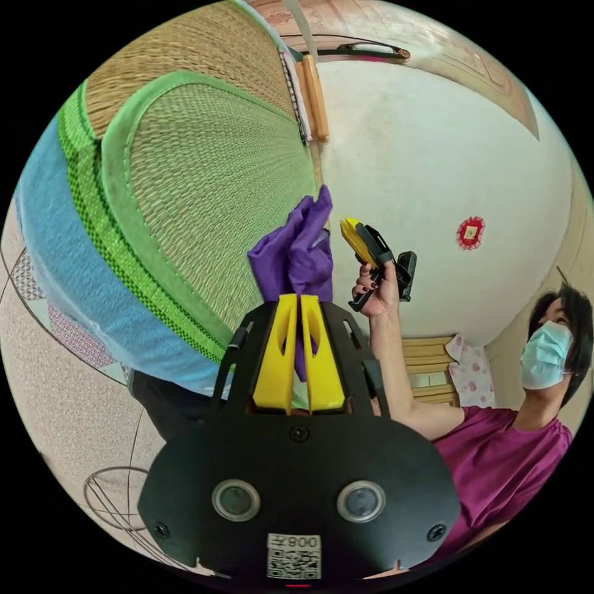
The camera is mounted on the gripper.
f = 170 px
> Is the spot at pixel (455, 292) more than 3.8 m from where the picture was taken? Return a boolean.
false
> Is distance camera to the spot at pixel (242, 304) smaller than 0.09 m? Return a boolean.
false
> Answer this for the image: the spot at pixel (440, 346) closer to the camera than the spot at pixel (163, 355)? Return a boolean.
false
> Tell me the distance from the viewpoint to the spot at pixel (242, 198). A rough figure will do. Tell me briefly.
Looks like 0.19 m.
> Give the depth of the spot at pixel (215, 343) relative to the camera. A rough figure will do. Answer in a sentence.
It's roughly 0.14 m from the lens.
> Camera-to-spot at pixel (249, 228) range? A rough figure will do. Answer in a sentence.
The depth is 0.21 m.
